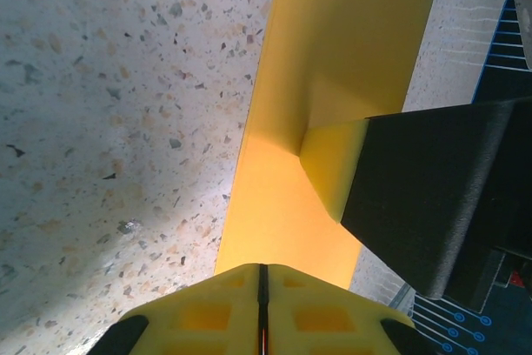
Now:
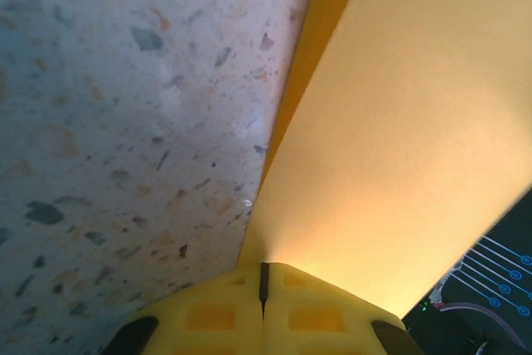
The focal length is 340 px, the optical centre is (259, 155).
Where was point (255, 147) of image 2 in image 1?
[223, 195]
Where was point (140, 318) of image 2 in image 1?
on the gripper
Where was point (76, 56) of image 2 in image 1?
[148, 152]
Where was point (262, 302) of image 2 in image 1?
on the gripper
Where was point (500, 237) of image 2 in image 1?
hidden
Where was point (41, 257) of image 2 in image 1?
[118, 253]
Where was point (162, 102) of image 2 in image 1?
[179, 171]
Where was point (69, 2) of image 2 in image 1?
[149, 132]
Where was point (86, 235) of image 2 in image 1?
[138, 242]
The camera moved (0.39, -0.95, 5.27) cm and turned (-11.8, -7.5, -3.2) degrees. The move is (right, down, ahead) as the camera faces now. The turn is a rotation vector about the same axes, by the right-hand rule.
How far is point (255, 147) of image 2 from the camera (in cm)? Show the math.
In image 1: (223, 195)
Lens distortion: small
Corrected for the turn = (223, 195) rotated by (11.8, 7.5, 3.2) degrees = (268, 124)
Shift in y = 124 − 147 = -23 px
Pixels from centre = 124 − 155 = -31 px
Depth = (focal length × move down − pixels from centre × move ahead) / shift = (340 × (-0.95) − (-31) × 5.27) / (-23) = (-323 − (-163.37)) / (-23) = -159.63 / (-23) = 6.9 cm
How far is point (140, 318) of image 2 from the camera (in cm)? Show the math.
In image 1: it moves with the camera, so can't triangulate
Depth ≈ 6.3 cm
